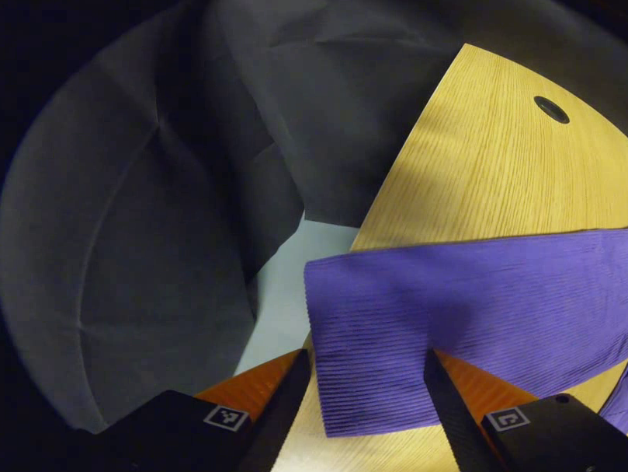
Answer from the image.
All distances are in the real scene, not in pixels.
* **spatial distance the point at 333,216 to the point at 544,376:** 82.6 centimeters
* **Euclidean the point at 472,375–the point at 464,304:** 5.4 centimeters
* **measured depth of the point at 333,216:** 88.8 centimeters
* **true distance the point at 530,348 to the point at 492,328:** 4.2 centimeters
